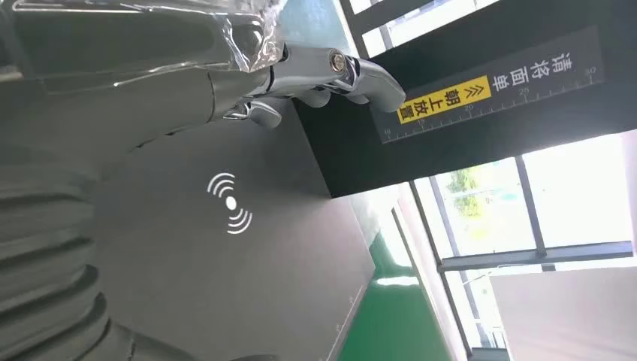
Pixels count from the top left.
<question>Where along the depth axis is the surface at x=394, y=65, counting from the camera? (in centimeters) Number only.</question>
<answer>34.1</answer>
